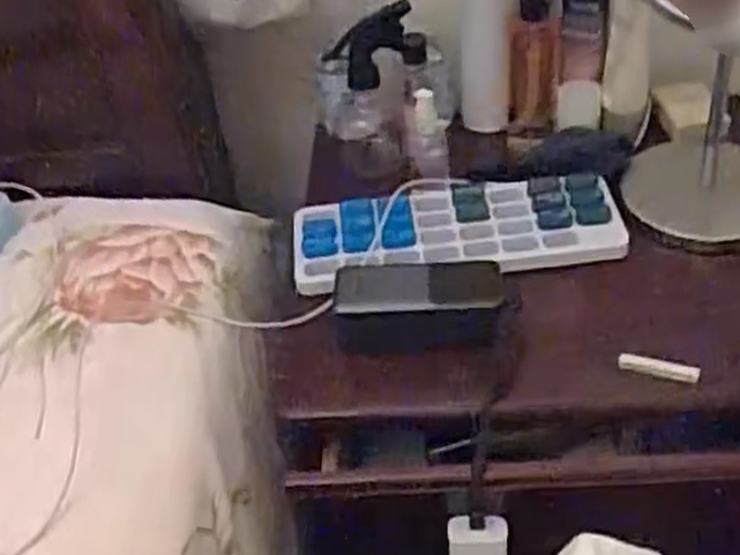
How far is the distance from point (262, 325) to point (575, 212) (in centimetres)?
28.9

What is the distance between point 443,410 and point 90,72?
1.461 ft

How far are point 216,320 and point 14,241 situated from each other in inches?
8.54

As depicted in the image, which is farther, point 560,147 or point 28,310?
point 560,147

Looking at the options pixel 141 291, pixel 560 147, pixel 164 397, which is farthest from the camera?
pixel 560 147

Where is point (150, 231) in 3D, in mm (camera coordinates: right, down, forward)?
(-198, -42, 831)

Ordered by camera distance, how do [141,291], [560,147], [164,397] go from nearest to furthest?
[164,397] < [141,291] < [560,147]

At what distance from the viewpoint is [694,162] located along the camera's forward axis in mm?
868

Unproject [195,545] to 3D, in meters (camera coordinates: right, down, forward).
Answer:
(-0.123, 0.189, 0.648)

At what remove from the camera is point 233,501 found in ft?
2.292

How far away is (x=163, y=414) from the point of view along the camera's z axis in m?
0.681

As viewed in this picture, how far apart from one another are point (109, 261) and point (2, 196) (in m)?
0.128

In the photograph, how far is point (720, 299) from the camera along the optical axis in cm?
71.9

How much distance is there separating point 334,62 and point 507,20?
0.183 metres

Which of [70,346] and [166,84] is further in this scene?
[166,84]

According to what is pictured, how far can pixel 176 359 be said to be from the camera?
0.726 metres

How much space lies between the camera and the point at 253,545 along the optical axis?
0.706 metres

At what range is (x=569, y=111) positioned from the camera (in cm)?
92.4

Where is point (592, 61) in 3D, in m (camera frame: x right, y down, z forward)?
(0.225, -0.218, 0.917)

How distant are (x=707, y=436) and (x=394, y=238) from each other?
0.303 meters

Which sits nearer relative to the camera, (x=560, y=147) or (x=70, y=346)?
(x=70, y=346)

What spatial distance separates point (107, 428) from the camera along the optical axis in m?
0.674

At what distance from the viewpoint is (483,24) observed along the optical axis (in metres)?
0.931
